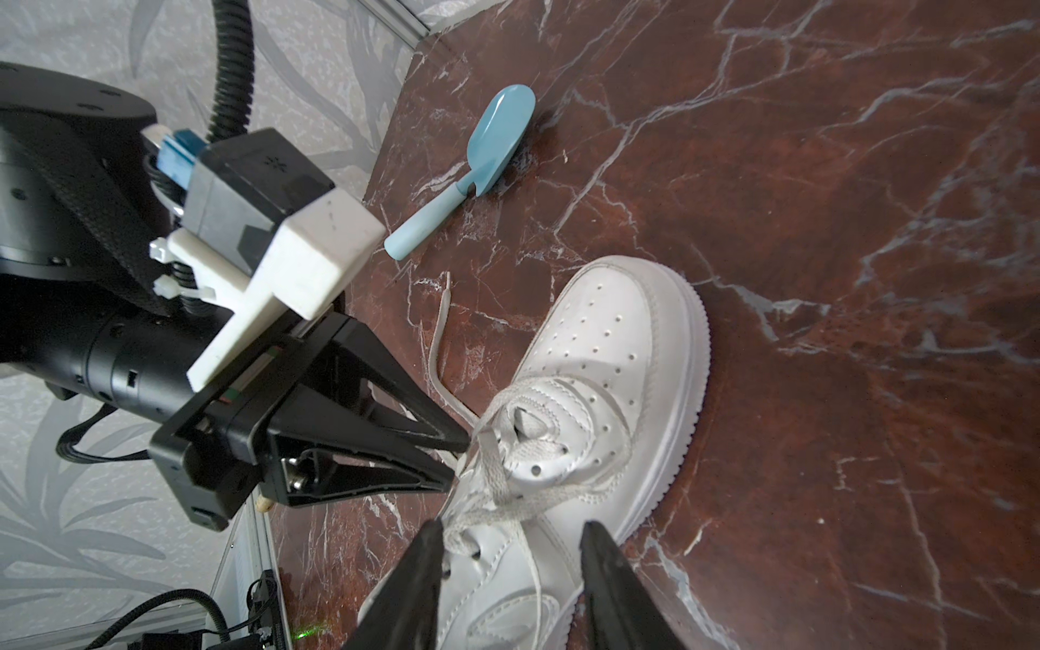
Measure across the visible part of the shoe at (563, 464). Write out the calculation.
True span ~ 8.4 cm
Edges: (485, 413), (646, 518)
Span in pixels = sqrt((646 - 485)**2 + (518 - 413)**2) = 192 px
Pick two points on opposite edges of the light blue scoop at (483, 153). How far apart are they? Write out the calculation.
True span ~ 19.3 cm
Edges: (404, 257), (531, 91)
Span in pixels = sqrt((531 - 404)**2 + (257 - 91)**2) = 209 px
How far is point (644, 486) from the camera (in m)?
0.15
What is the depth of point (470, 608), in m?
0.14
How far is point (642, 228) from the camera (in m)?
0.21
